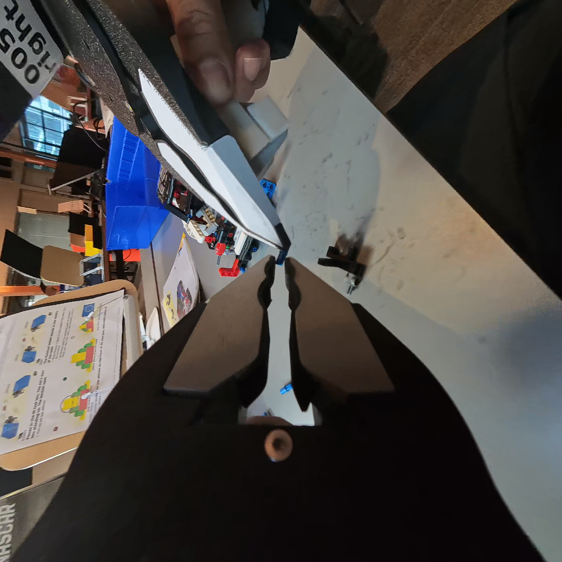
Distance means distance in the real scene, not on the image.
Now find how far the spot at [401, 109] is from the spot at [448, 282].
204 mm

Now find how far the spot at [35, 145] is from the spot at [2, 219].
1656 mm

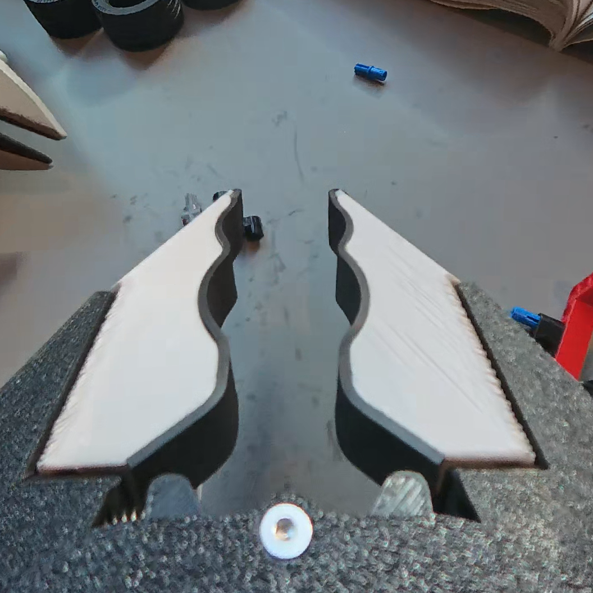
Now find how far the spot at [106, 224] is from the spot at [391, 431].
167 mm

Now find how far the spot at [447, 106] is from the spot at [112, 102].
164 mm

